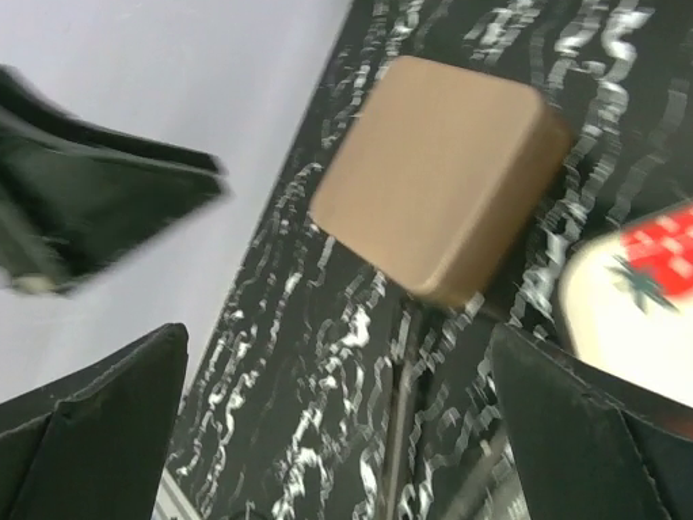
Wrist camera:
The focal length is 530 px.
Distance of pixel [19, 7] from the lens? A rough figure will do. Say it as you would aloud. fifty-three centimetres
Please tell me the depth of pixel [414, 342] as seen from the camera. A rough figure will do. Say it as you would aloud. forty-nine centimetres
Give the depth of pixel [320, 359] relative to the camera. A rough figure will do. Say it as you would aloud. fifty-six centimetres
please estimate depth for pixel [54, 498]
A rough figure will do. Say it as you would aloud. eight centimetres
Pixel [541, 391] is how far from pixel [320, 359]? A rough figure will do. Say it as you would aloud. forty-six centimetres
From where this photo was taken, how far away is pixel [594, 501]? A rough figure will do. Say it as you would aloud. nine centimetres
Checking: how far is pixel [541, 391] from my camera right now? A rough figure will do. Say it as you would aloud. eleven centimetres
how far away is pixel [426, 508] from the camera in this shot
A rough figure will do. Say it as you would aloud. forty-four centimetres
